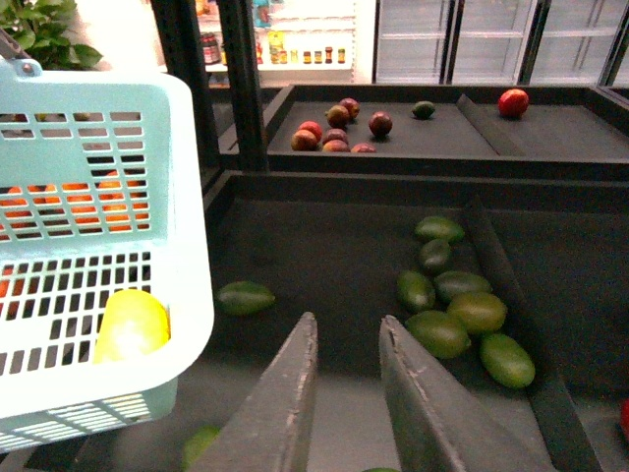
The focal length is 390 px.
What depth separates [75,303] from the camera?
1.300 feet

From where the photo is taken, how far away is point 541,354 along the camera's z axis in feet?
1.678

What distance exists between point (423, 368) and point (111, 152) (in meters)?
0.378

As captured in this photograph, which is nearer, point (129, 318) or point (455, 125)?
point (129, 318)

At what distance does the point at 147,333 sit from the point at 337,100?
144.9 cm

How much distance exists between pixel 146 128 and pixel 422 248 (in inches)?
22.95

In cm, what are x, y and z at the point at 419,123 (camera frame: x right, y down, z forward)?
(36.1, -40.6, 135.0)

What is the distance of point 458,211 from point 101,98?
0.765m

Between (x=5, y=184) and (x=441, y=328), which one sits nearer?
(x=5, y=184)

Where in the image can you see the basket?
(178, 226)

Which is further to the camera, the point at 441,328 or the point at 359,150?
the point at 359,150

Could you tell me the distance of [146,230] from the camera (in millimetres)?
434

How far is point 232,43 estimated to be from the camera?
0.824 meters

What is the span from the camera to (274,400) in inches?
2.68

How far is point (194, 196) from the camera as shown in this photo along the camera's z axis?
27.3cm

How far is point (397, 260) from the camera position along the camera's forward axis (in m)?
0.762

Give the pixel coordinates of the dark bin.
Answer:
(334, 247)

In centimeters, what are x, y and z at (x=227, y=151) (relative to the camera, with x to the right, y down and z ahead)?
(-23.8, -24.2, 106.8)

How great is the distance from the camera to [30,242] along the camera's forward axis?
0.416 metres
